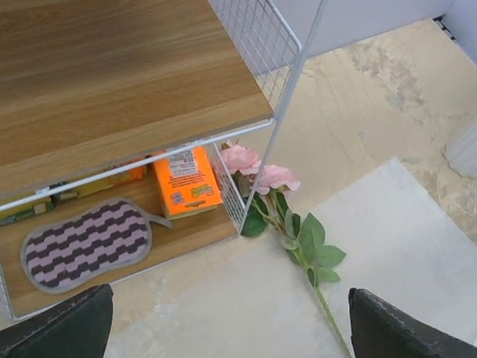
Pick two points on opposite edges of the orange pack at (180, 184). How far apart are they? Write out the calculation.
Physical span ≈ 7.1 cm
Edge pixels: (160, 191), (213, 175)
Span in the image = √((213 - 160)² + (191 - 175)²) = 55 px
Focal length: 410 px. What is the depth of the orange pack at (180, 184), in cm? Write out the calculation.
Depth = focal length · physical span / span in the image = 410 · 7.1 / 55 = 52.9 cm
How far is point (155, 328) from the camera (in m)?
0.51
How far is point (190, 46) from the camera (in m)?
0.36
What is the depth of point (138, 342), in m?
0.50
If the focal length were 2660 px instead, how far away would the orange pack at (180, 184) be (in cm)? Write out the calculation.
Depth = focal length · physical span / span in the image = 2660 · 7.1 / 55 = 343.4 cm
